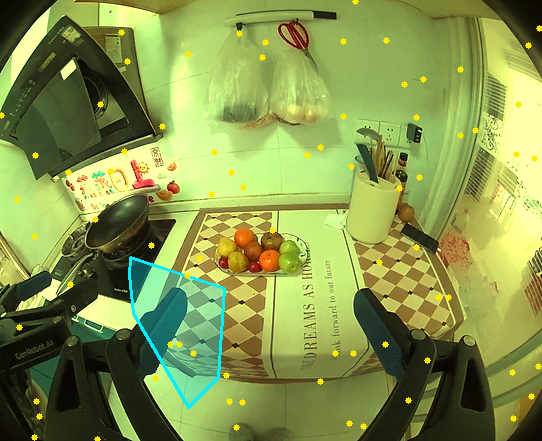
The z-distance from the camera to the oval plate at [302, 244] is 62.7 cm.
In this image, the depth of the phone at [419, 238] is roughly 61.0 cm.
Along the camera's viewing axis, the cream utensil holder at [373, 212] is 55.9 cm out.
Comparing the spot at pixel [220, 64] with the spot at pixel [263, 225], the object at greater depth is the spot at pixel [263, 225].
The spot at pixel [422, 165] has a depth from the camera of 65.7 cm.
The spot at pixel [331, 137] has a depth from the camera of 64.3 cm.
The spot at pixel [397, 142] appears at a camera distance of 61.1 cm.
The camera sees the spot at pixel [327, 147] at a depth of 66.8 cm.
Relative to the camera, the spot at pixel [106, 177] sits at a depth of 75.5 cm.
